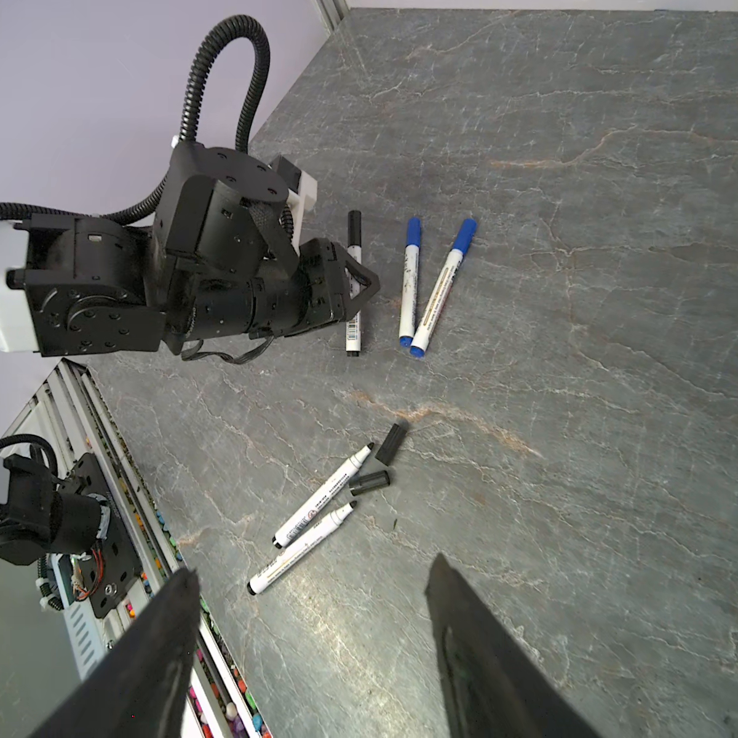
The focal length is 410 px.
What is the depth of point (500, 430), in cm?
33.3
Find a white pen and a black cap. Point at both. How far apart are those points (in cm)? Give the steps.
White pen: at (333, 518), depth ≈ 36.1 cm
Black cap: at (390, 444), depth ≈ 36.3 cm
Offset across the image ≈ 7.9 cm
Depth offset = 36.3 − 36.1 = 0.2 cm
Straight-line distance = √(offset across the image² + depth offset²) = √(7.9² + 0.2²) = 7.9 cm
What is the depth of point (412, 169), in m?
0.483
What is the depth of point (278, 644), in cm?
35.7
